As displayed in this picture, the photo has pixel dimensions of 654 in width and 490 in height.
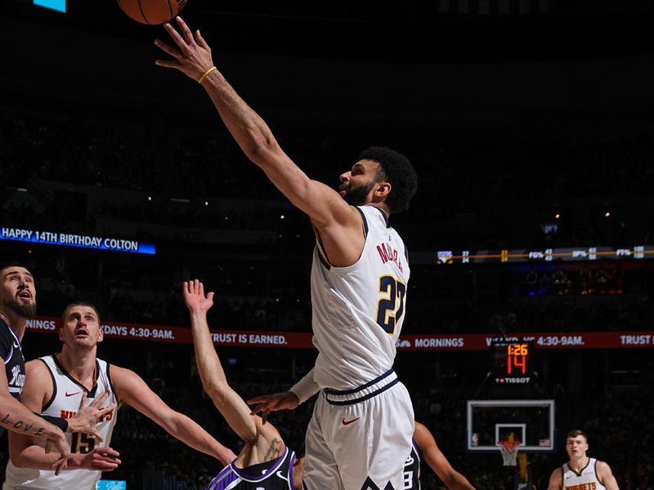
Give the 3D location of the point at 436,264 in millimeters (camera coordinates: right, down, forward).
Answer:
(3664, 645, 29156)

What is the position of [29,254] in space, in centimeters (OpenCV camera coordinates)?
(-976, 31, 2845)

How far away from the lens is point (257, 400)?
448cm

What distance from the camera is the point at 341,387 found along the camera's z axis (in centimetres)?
397

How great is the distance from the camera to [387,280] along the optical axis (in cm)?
413

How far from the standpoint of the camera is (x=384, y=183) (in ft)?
14.4

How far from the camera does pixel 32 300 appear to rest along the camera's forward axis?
560 centimetres

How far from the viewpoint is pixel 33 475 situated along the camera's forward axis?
5.05 metres

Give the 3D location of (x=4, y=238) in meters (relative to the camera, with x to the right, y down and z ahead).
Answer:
(-9.35, -0.20, 25.17)

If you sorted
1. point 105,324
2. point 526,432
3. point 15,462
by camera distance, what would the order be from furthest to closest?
point 105,324 > point 526,432 > point 15,462

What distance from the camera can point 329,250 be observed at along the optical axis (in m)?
3.92

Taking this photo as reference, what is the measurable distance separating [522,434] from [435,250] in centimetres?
1315

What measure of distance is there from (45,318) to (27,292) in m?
19.7

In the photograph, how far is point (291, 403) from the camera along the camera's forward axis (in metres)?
4.47

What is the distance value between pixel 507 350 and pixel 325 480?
15217 mm

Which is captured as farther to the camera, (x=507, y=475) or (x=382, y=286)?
(x=507, y=475)

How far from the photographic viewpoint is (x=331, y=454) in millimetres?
3930

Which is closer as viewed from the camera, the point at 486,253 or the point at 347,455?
the point at 347,455

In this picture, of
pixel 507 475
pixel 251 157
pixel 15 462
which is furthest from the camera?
pixel 507 475

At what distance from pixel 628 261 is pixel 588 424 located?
6250 mm

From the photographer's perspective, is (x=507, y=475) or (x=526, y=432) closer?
(x=526, y=432)

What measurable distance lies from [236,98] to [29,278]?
267 centimetres

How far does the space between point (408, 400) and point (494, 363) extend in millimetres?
14853
